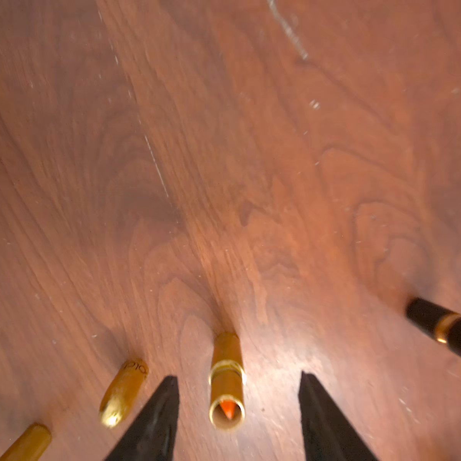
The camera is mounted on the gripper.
How wide do my fingers need to spread to hold the uncapped gold lipstick? -> about 0.018 m
I'm curious how long the uncapped gold lipstick is. -> about 0.056 m
Give the depth of the uncapped gold lipstick relative to the camera. -> about 0.129 m
